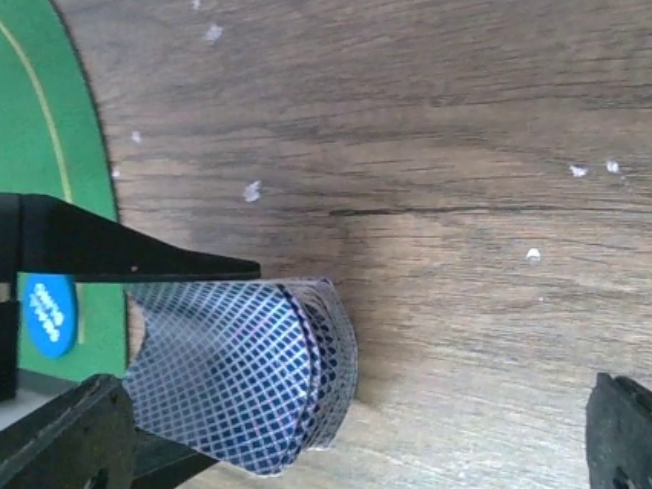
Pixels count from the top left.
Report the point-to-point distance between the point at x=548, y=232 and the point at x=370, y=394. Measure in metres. about 0.079 m
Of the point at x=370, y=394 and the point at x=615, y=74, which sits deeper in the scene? the point at x=370, y=394
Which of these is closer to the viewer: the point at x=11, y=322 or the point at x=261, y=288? the point at x=11, y=322
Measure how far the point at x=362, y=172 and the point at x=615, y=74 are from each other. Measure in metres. about 0.080 m
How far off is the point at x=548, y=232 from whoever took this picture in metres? about 0.156 m
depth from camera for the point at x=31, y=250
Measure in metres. about 0.149 m
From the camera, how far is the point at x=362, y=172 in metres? about 0.192 m
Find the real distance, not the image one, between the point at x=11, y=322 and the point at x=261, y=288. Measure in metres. about 0.065 m
